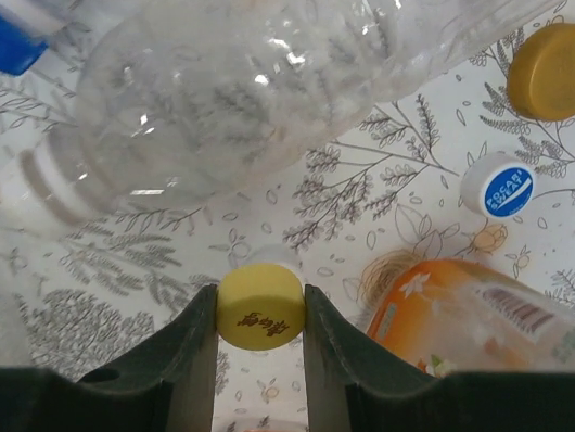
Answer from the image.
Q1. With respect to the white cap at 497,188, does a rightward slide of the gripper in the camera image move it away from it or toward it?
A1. toward it

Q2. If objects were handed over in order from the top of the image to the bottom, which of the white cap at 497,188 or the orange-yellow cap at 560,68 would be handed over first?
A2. the orange-yellow cap

